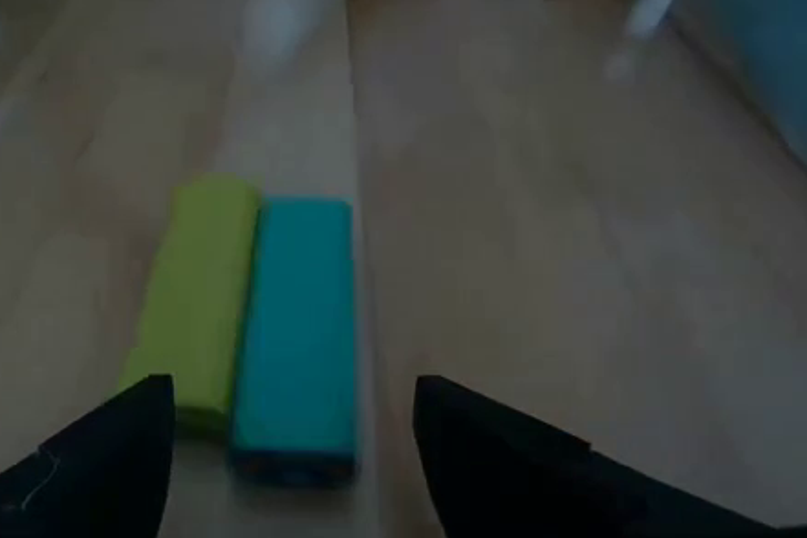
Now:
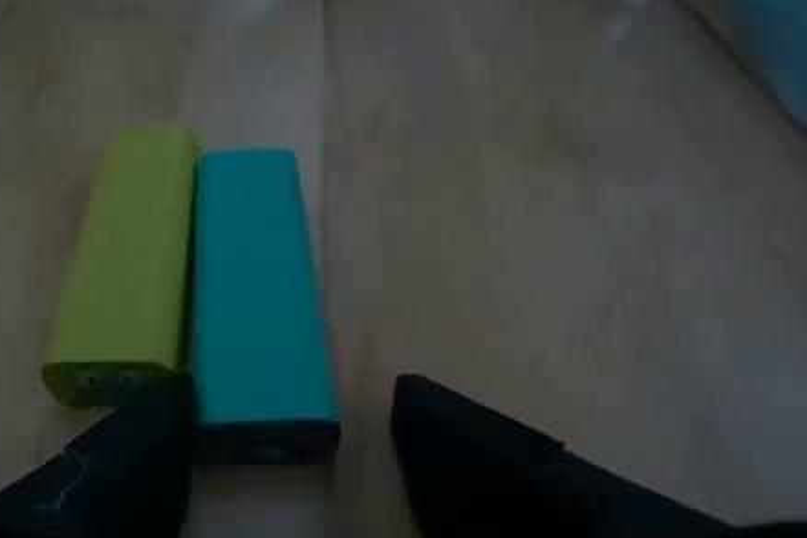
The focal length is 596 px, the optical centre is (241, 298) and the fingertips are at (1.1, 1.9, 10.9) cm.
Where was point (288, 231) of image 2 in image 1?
[344, 273]
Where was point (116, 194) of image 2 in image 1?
[186, 240]
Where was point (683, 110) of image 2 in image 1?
[689, 144]
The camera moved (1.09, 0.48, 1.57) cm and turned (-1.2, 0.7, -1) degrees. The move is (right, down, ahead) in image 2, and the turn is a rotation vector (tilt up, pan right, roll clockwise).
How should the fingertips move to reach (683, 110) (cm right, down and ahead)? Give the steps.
In image 1: (689, 144)
Lens distortion: small
Without the rotation = (689, 144) rotated by (1.2, -0.7, 1) degrees = (683, 140)
Parallax in y = 140 - 110 = 30 px
Pixels from centre = 140 - 298 = -158 px
Depth = (focal length × move down - pixels from centre × move ahead) / parallax = (596 × 0.48 - (-158) × 1.57) / 30 = (286.08 - (-248.06)) / 30 = 534.14 / 30 = 17.8 cm
Right of the camera ≈ 13.4 cm
Down from the camera ≈ -5.7 cm
Offset = (right, down, depth) - fingertips = (13.4, -5.7, 17.8) - (1.1, 1.9, 10.9) = (12.3, -7.6, 6.9) cm
Between the fingers? no
